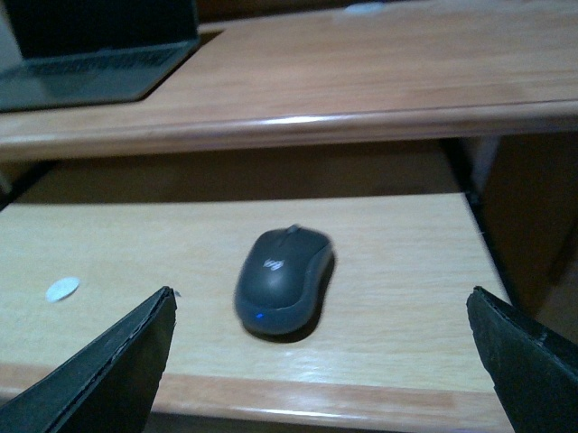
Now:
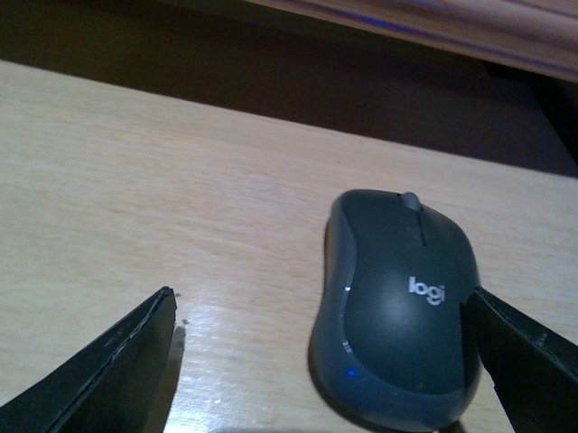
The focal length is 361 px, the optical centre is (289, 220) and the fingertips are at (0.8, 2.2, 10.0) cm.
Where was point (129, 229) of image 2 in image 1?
[163, 270]
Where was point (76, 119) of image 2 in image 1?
[143, 224]
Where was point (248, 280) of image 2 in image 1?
[217, 284]
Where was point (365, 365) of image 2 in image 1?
[246, 301]
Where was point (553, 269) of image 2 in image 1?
[409, 253]
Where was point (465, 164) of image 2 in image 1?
[366, 201]
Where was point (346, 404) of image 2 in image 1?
[250, 326]
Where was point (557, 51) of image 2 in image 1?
[398, 128]
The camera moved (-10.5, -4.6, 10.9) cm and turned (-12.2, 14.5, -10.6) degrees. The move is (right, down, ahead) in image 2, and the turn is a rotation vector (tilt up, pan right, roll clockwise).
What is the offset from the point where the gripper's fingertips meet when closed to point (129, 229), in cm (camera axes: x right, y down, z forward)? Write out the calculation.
In image 1: (163, 270)
Lens distortion: small
Without the rotation = (163, 270) rotated by (12.2, -14.5, 10.6) degrees = (47, 158)
Disparity in x = 47 - 129 = -82 px
Pixels from centre = 47 - 289 = -242 px
Depth = (focal length · move right - pixels from centre · move ahead) / disparity = (361 · (-10.5) - (-242) · 10.9) / (-82) = (-3790.5 - (-2637.8)) / (-82) = -1152.7 / (-82) = 14.1 cm
Right of the camera = (x - centre x) · depth / focal length = (129 - 289) · 14.1 / 361 = -6.2 cm
Down from the camera = (y - centre y) · depth / focal length = (229 - 220) · 14.1 / 361 = 0.4 cm
Offset = (right, down, depth) - fingertips = (-6.2, 0.4, 14.1) - (0.8, 2.2, 10.0) = (-7.0, -1.8, 4.1) cm
Is that point where the fingertips would close? no
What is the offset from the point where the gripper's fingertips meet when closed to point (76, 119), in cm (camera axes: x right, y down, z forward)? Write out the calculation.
In image 1: (143, 224)
Lens distortion: small
Without the rotation = (143, 224) rotated by (12.2, -14.5, 10.6) degrees = (25, 99)
Disparity in x = 25 - 76 = -51 px
Pixels from centre = 25 - 289 = -264 px
Depth = (focal length · move right - pixels from centre · move ahead) / disparity = (361 · (-10.5) - (-264) · 10.9) / (-51) = (-3790.5 - (-2877.6)) / (-51) = -912.9 / (-51) = 17.9 cm
Right of the camera ≈ -10.7 cm
Down from the camera ≈ -5.1 cm
Offset = (right, down, depth) - fingertips = (-10.7, -5.1, 17.9) - (0.8, 2.2, 10.0) = (-11.5, -7.3, 7.9) cm
Is that point where the fingertips would close? no
